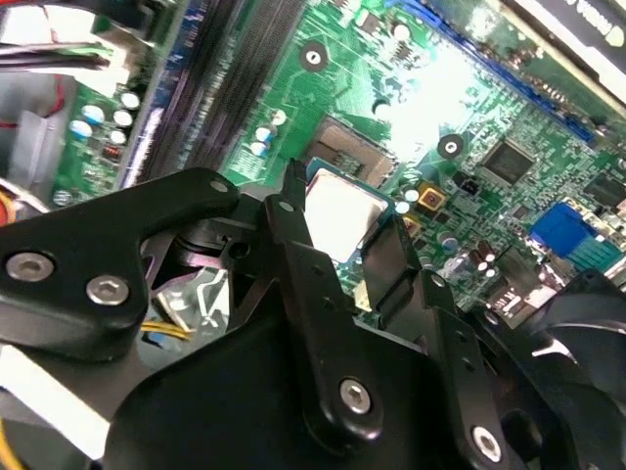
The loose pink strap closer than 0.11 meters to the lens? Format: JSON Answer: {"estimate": null}
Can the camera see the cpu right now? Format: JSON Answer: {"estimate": true}
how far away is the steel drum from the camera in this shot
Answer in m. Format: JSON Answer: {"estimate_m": null}
